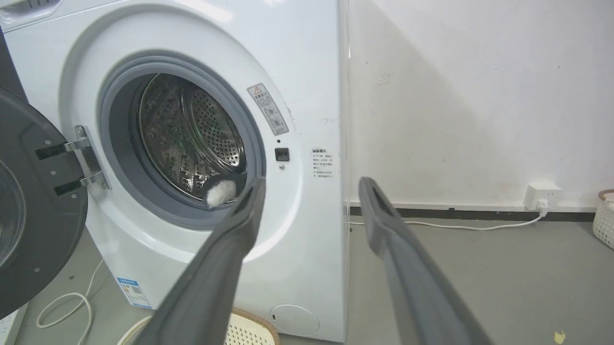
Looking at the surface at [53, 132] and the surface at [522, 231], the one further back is the surface at [522, 231].
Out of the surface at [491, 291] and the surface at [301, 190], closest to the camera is the surface at [301, 190].
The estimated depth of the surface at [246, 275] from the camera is 49.0 centimetres.
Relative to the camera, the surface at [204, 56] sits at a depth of 34.6 centimetres.
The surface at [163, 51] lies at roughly 35.8 centimetres from the camera.
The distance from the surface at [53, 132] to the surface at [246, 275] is 45.8 centimetres.
